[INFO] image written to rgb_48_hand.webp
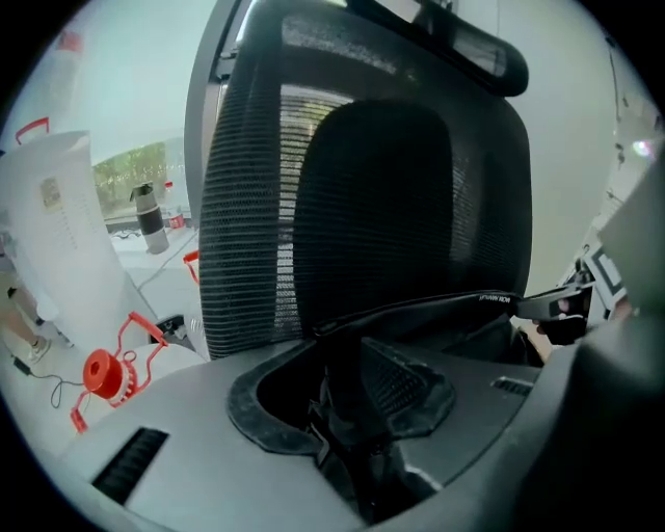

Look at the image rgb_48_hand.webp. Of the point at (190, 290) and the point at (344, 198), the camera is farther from the point at (190, 290).
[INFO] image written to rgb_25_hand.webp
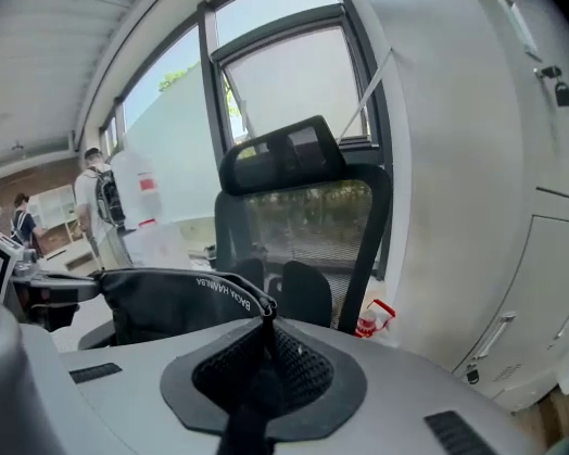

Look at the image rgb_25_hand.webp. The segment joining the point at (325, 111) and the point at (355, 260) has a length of 92.5 centimeters.
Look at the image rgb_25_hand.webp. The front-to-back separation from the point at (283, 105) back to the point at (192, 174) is 25.2 centimeters.
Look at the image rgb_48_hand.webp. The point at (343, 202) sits 9.3 centimeters from the camera.
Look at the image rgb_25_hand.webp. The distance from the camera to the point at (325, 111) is 86.2 centimeters.
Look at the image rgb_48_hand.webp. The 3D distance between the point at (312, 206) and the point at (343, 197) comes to 2.1 centimeters.
